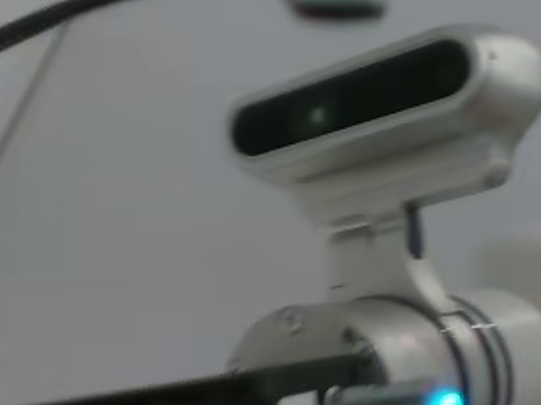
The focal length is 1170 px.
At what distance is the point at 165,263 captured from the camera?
78.1cm

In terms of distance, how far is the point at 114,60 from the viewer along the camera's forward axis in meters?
0.808

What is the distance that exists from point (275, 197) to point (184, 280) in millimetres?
81

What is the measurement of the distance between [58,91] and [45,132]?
29mm

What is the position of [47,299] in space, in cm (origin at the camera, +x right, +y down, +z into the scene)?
(-15.2, 6.6, 79.2)

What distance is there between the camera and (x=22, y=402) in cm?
78.4

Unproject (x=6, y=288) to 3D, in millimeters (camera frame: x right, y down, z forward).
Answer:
(-181, 59, 798)

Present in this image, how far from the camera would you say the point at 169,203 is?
0.787 meters

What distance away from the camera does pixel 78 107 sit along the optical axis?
0.808 meters

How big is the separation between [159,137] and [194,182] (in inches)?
1.55

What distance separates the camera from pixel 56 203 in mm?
801

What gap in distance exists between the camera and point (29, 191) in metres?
0.805

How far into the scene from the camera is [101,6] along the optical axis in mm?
810

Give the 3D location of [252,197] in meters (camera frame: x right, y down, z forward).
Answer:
(-0.012, -0.003, 0.777)

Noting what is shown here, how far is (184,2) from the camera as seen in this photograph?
806 mm
